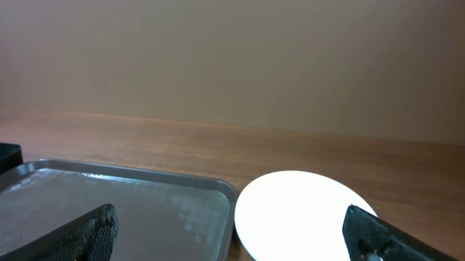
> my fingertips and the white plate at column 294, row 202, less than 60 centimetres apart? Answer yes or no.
yes
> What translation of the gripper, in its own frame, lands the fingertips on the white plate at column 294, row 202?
right 9.8 centimetres, down 18.3 centimetres, forward 21.4 centimetres
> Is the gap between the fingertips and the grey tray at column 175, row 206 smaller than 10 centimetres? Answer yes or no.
no
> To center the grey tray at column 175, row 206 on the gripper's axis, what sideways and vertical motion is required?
left 8.4 centimetres, down 18.3 centimetres
